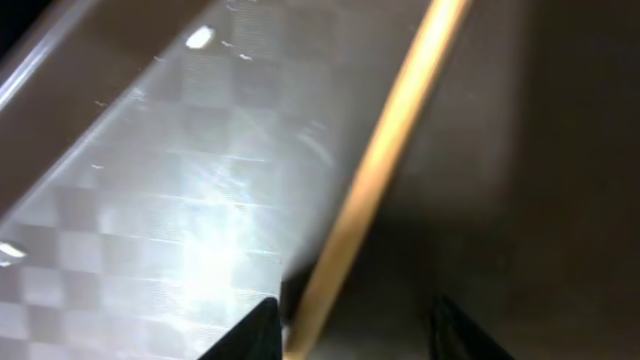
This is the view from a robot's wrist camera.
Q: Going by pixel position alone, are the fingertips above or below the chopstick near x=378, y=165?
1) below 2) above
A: 1
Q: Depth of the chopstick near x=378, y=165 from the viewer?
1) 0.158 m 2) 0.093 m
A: 2
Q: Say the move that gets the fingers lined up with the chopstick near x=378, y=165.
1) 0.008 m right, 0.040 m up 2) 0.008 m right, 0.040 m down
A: 1
